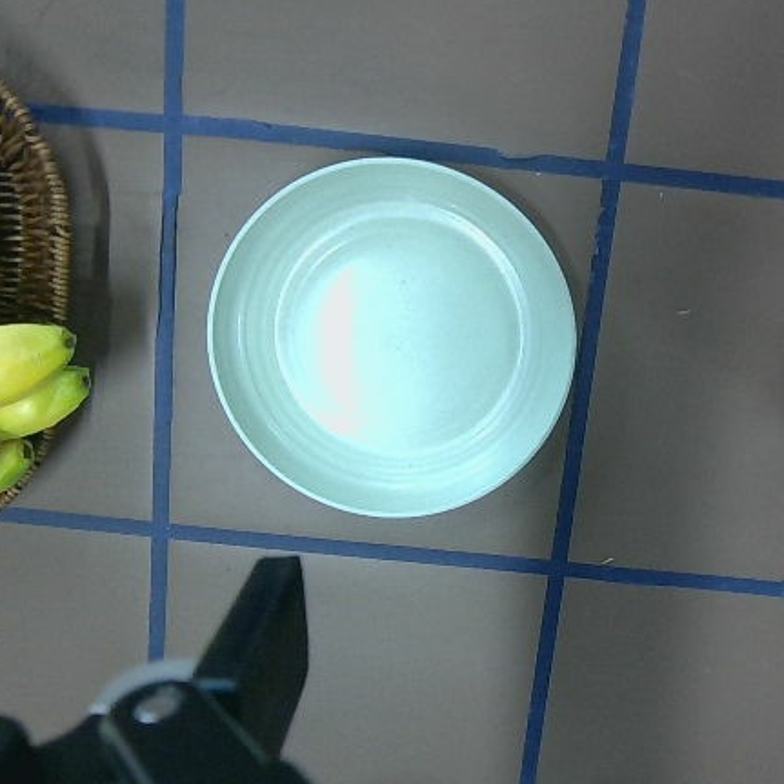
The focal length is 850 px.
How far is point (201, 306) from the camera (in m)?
0.473
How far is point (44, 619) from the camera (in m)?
0.515
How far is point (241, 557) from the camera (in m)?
0.508
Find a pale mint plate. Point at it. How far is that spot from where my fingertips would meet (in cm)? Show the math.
Where the fingertips would meet: at (559, 571), depth ≈ 15.9 cm
Pale mint plate: at (393, 330), depth ≈ 47.1 cm
Ahead = object depth − fingertip depth = 47.1 − 15.9 = 31.2 cm
Right of the fingertips ≈ -6.9 cm
Down from the fingertips ≈ -5.8 cm
Straight-line distance = √(ahead² + right² + down²) = √(31.2² + (-6.9)² + (-5.8)²) = 32.5 cm
